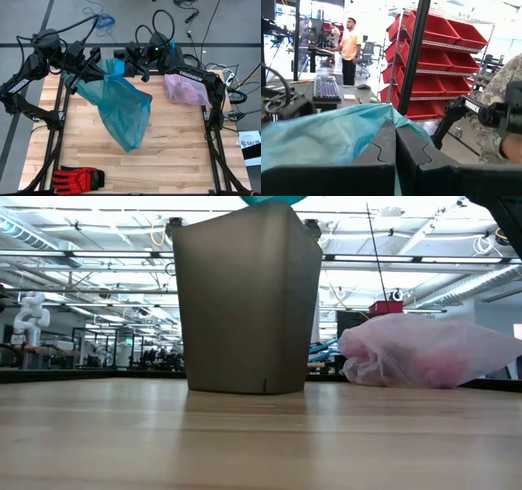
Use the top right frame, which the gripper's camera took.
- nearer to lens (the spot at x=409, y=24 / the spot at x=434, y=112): The spot at x=409, y=24.
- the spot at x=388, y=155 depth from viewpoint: 0.2 feet.
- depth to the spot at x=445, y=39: 6.8 feet.
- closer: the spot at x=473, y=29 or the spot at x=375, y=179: The spot at x=375, y=179.
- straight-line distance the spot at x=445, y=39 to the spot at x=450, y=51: 0.9 feet.
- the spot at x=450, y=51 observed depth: 7.6 feet.
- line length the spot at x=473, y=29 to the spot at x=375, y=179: 9.2 feet.
